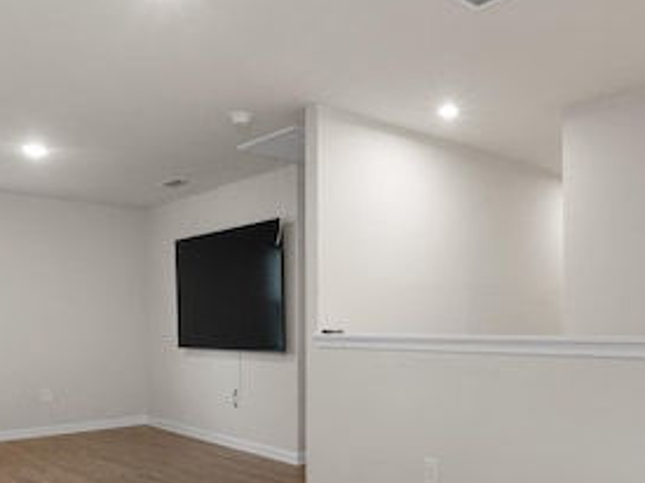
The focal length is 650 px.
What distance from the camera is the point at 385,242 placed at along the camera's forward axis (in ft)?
14.3

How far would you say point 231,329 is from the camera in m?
6.21

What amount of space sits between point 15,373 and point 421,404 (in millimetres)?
5256

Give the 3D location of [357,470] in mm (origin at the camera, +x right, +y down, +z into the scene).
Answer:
(212, 1319, 3585)

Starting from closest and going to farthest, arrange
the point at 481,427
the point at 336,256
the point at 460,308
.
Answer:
the point at 481,427
the point at 336,256
the point at 460,308

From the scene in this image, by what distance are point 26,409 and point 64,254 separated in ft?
5.45

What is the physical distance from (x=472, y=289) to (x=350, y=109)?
1682 millimetres

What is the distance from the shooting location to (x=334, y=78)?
3744 mm

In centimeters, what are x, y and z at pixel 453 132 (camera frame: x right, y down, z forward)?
(97, -76, 468)

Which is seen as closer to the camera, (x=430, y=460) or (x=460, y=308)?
(x=430, y=460)

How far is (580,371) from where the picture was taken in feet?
8.19

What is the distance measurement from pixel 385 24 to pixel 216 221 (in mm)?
3995

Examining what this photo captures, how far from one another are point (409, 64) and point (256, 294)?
3.00 m

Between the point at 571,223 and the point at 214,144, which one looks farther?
the point at 214,144

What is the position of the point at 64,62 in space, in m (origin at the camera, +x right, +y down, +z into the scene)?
(-1.27, -0.88, 3.72)

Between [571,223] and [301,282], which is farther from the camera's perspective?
[301,282]

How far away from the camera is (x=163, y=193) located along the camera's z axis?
282 inches

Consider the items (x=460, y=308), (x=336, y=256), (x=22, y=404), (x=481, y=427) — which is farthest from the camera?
(x=22, y=404)

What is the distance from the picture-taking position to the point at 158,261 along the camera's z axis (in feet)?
25.6

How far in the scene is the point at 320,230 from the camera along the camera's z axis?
13.2 feet

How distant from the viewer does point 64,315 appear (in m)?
7.40

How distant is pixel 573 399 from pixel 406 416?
40.7 inches

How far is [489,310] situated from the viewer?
16.5 feet
